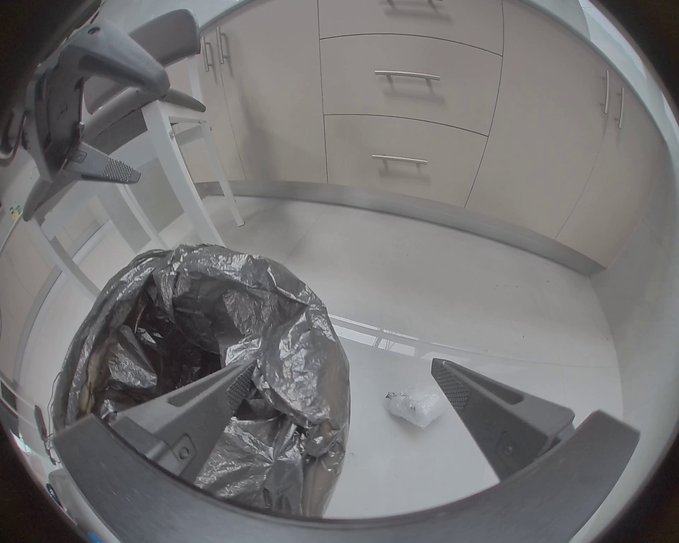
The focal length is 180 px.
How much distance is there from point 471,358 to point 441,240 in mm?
381

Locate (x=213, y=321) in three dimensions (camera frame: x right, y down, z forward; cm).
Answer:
(-9.4, 3.7, 11.8)

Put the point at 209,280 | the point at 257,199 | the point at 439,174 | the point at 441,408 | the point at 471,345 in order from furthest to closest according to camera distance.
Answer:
1. the point at 257,199
2. the point at 439,174
3. the point at 471,345
4. the point at 441,408
5. the point at 209,280

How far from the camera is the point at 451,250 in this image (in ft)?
1.701

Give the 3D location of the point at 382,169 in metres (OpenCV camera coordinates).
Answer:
(0.130, -0.305, 0.497)

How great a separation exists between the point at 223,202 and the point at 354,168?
27.35 inches

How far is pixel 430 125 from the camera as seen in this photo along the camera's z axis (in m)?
0.359

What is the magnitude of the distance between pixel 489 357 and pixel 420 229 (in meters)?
0.442

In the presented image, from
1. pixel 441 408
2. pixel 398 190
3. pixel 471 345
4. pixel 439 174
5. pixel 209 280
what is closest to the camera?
pixel 209 280

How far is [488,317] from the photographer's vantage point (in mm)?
360

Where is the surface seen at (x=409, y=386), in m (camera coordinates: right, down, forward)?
(0.127, 0.206, 0.285)

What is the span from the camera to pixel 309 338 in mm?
90

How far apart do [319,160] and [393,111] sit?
272 mm

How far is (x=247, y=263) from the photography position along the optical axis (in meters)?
0.114

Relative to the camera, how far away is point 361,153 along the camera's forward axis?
483mm

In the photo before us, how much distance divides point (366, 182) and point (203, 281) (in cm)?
55.7

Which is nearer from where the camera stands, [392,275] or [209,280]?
[209,280]

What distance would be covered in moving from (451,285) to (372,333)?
0.252 metres

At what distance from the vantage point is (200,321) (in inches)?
4.73

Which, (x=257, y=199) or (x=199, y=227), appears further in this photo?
(x=257, y=199)

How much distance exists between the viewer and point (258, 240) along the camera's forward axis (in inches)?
22.57

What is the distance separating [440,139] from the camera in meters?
0.375

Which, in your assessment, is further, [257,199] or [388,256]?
[257,199]
